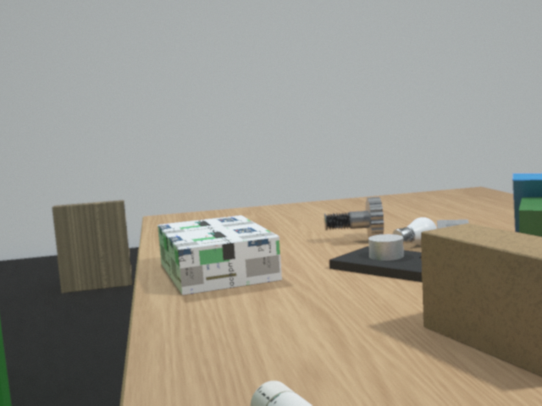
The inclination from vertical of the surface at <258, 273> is 0°.
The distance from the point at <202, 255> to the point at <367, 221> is 0.221 meters.
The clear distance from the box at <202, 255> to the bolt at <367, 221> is 0.087 meters.
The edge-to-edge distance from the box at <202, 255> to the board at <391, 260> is 0.051 meters.
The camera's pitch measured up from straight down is 82°.
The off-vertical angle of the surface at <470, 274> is 0°.
